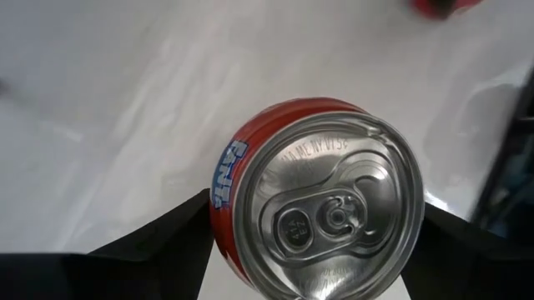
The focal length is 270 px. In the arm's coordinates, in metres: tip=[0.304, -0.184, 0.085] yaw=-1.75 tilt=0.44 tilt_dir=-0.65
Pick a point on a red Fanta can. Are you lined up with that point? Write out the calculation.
Red Fanta can: at (321, 200)
Spot straight below the gripper: (294, 199)
Error right in the image ≈ -0.004 m
Error up in the image ≈ 0.004 m
Image right, in the arm's axes = (cos(yaw), sin(yaw)) = (cos(-1.75), sin(-1.75)) = (-0.178, -0.984)
Image up, in the arm's axes = (-sin(yaw), cos(yaw)) = (0.984, -0.178)
Move = error right · image right + error up · image up = -0.004 · (-0.178, -0.984) + 0.004 · (0.984, -0.178) = (0.005, 0.003) m
Goal = tip + move = (0.304, -0.184) + (0.005, 0.003) = (0.309, -0.181) m
Length of the move = √(0.005² + 0.003²) = 0.006 m
Lined up (within 0.02 m)? 0.006 < 0.02, so yes
